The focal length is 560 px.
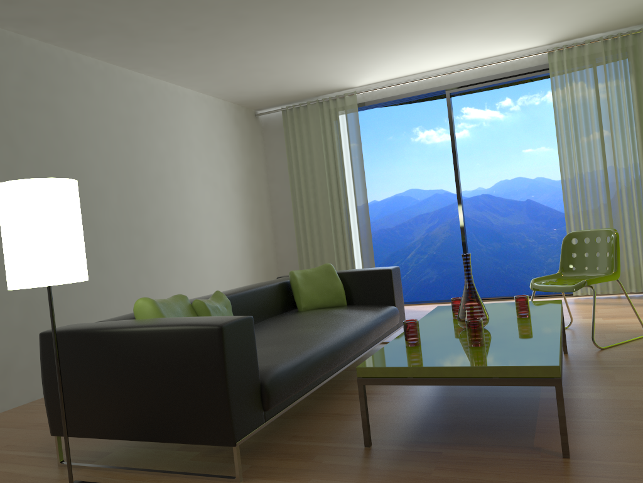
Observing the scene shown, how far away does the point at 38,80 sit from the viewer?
4192mm

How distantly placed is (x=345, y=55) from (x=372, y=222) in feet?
24.1

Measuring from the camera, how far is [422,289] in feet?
41.2

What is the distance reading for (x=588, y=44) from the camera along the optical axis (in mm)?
5598

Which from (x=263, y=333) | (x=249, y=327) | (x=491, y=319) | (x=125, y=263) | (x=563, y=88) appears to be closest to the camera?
(x=249, y=327)

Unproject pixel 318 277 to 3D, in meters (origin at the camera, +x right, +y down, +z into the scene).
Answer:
(-0.02, 0.28, 4.33)

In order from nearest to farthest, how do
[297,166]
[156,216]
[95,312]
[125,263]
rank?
1. [95,312]
2. [125,263]
3. [156,216]
4. [297,166]

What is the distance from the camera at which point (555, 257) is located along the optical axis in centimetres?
1169

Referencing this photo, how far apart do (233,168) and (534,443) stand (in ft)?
16.4

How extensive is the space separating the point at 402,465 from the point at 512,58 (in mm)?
4975

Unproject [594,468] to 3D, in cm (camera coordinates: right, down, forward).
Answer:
(96, 80, 196)

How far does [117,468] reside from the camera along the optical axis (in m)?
2.43

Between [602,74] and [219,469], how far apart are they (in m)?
5.28

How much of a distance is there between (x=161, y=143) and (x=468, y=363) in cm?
410

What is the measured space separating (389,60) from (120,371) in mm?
4391

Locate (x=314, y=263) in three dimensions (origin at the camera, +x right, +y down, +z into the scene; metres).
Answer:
(-0.09, 0.27, 6.98)

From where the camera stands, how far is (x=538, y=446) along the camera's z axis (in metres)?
2.20

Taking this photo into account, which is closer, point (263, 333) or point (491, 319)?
point (491, 319)

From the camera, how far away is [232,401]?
2173 millimetres

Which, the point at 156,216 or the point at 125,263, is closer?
the point at 125,263

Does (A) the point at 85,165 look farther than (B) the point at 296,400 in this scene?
Yes

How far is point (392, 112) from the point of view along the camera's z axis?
12.5 m

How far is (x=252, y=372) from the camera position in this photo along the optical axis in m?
2.33
